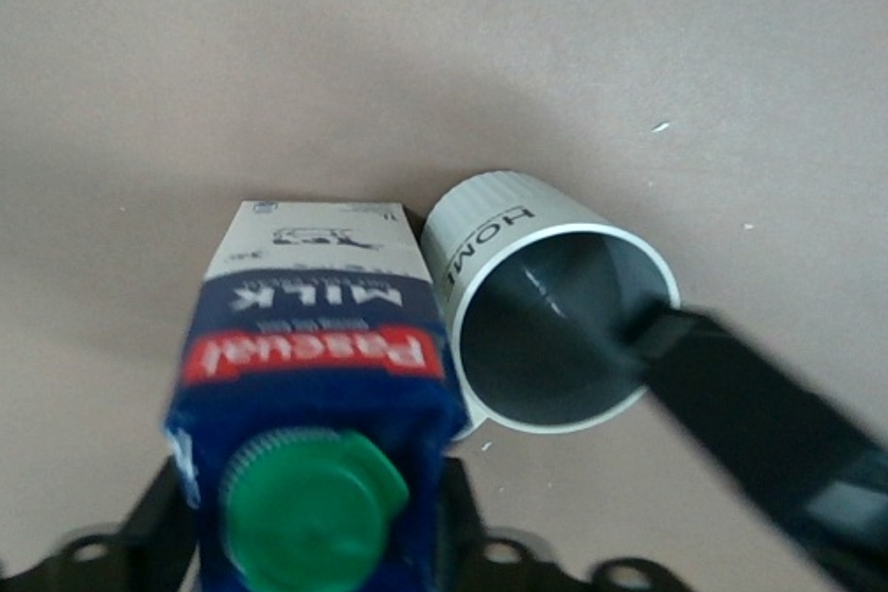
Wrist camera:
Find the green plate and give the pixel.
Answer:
I can't spot any green plate.
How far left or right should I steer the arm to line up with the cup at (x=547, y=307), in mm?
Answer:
About 87 mm to the right, I think.
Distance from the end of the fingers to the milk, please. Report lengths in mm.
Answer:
44 mm.
